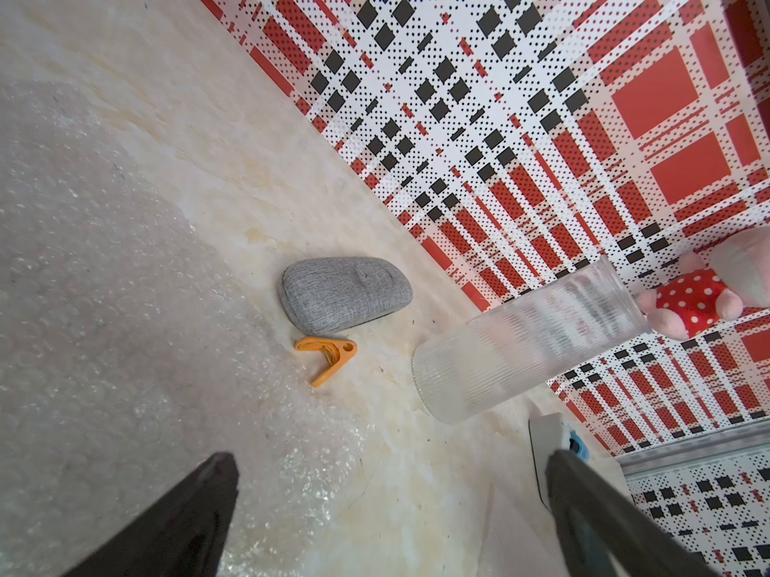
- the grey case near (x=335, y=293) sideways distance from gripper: 0.043 metres left.
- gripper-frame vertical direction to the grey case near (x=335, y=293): Down.
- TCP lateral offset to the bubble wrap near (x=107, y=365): 0.139 metres left.
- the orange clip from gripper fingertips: 0.171 metres.
